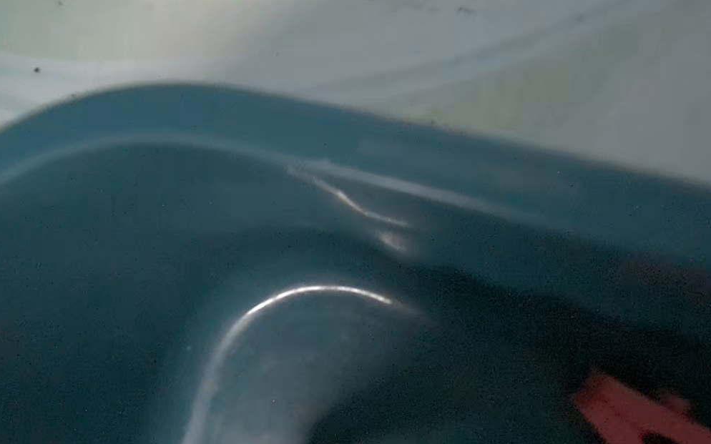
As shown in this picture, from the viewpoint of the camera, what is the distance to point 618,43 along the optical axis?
0.335ft

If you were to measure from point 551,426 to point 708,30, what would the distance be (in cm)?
7.9

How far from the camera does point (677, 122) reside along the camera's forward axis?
0.097 m

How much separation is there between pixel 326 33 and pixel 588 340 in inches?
3.37

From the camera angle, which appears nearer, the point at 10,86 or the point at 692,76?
the point at 692,76

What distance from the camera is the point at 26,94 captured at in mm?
140

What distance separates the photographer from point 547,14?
0.106 metres

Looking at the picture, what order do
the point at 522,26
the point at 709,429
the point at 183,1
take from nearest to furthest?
the point at 709,429 < the point at 522,26 < the point at 183,1

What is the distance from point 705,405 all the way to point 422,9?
9.4 cm

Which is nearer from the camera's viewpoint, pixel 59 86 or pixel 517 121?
pixel 517 121

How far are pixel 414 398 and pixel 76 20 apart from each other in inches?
5.21

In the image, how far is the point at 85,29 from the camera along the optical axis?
0.448 ft

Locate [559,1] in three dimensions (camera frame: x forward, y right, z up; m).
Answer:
(0.106, 0.043, 0.043)

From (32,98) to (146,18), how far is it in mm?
41

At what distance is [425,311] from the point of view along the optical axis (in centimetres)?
10.1

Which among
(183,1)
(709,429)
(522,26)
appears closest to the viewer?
(709,429)

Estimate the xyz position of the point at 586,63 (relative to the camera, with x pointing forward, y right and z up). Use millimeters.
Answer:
(103, 48, 30)

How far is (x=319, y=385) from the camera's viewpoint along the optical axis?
10.6 cm

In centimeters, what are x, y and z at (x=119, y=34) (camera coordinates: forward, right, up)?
(13.4, -6.5, 4.8)

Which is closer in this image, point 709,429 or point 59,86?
point 709,429

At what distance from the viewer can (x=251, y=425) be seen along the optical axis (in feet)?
0.363

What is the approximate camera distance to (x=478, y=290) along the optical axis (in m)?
0.099

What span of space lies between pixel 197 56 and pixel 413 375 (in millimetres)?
92
